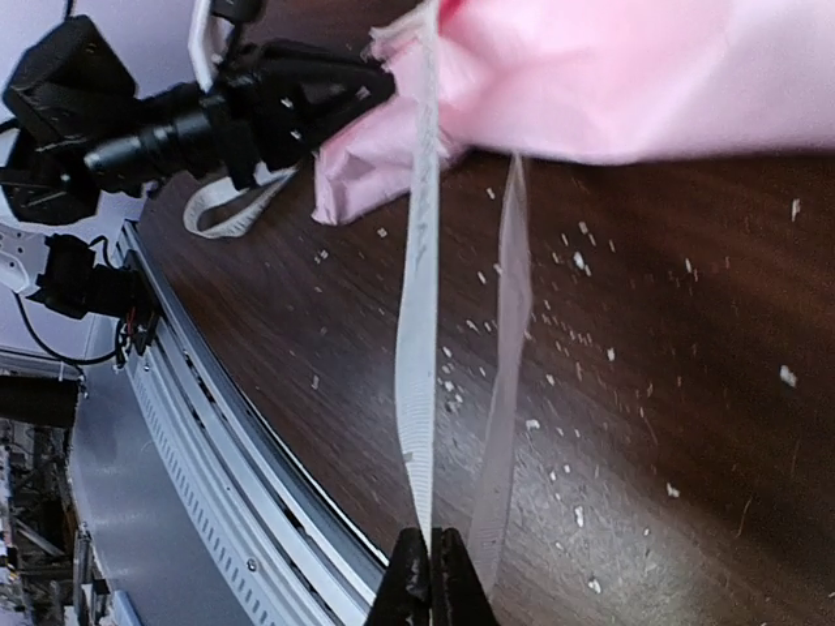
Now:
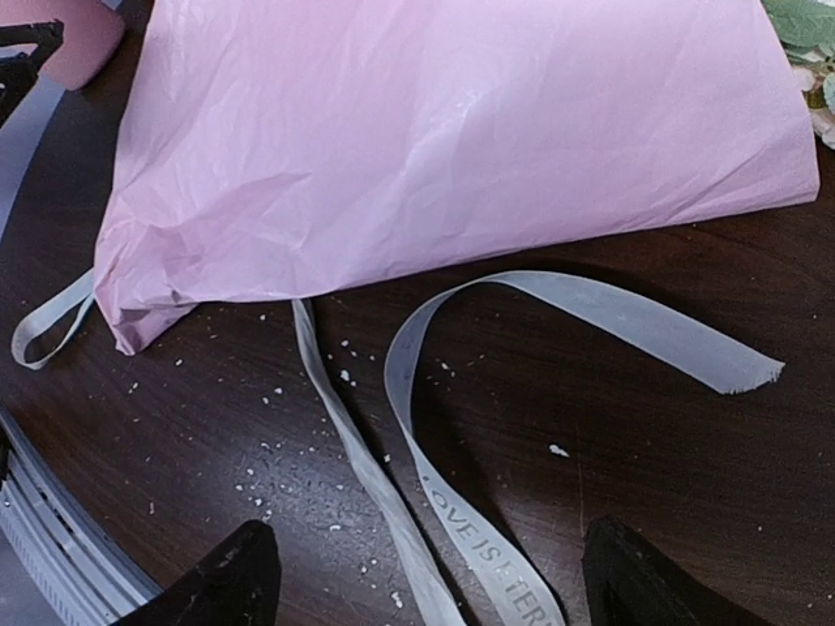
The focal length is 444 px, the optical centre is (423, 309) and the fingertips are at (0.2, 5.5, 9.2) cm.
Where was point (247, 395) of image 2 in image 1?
[461, 271]
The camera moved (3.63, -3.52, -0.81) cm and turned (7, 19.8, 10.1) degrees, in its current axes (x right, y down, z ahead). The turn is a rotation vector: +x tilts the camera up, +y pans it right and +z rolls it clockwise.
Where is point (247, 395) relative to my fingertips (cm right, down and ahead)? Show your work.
Same point in image 1: (461, 271)
Lens distortion: too large to triangulate
Depth ≈ 22.5 cm
Right of the camera ≈ -9.6 cm
Down from the camera ≈ 4.7 cm
Offset = (right, down, depth) - fingertips = (-9.6, 4.7, 22.5) - (0.2, 5.5, 9.2) = (-9.8, -0.8, 13.3) cm
Would closing now pinch that exact spot? no
